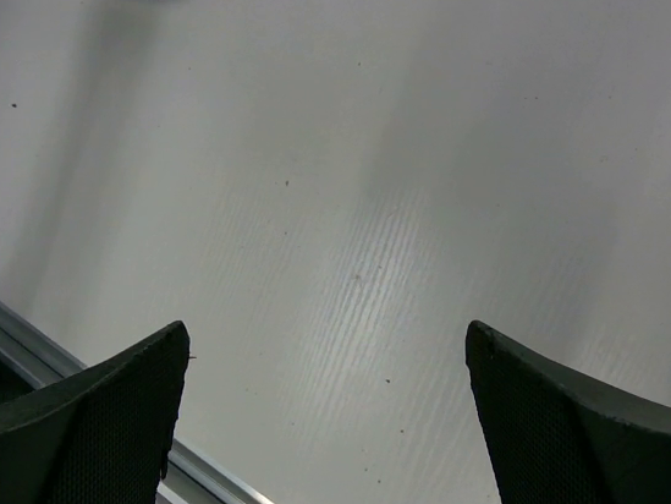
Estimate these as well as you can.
Give me the depth of pixel (x=322, y=171). Use centimeters. Answer: Roughly 32.0 cm
Distance of the bare white counter at pixel (x=358, y=192) from the lens in centimeters? Answer: Roughly 30.8 cm
Measure pixel (x=154, y=360) to the bare white counter at pixel (x=358, y=192), straight line. Use centimeters. Answer: Roughly 20.9 cm
